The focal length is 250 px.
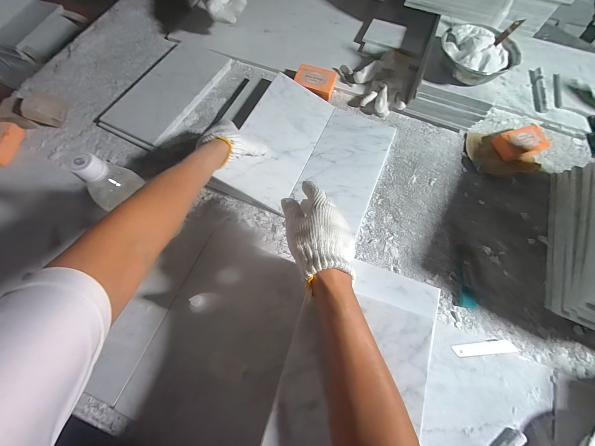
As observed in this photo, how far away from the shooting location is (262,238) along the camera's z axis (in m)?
0.483

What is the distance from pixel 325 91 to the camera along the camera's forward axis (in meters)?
0.603

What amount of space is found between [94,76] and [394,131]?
758 mm

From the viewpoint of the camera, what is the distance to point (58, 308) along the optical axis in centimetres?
17.2

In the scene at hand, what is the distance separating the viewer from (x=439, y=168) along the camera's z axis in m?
0.557

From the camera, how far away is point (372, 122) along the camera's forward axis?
23.37 inches

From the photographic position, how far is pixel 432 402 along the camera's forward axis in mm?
387

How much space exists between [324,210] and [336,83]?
473 millimetres

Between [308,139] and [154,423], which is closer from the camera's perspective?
[154,423]

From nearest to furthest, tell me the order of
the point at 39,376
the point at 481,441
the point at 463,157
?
the point at 39,376
the point at 481,441
the point at 463,157

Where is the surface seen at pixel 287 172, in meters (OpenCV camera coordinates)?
(-0.022, -0.105, 0.520)

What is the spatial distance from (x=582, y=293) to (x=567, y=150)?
15.49 inches

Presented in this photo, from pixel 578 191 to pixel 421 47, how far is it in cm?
50.5

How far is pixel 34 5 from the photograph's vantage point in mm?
1169

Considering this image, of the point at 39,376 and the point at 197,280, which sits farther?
the point at 197,280

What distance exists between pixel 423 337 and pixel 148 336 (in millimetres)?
408

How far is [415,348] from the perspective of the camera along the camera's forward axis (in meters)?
0.283

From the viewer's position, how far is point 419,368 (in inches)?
10.91

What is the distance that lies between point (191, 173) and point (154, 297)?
24.3 centimetres

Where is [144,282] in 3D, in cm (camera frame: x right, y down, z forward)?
(-26.6, 10.3, 43.9)

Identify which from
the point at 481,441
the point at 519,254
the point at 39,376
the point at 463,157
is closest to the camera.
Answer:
the point at 39,376

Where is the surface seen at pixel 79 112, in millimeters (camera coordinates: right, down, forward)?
(-513, -261, 595)

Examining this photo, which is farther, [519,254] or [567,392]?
[519,254]
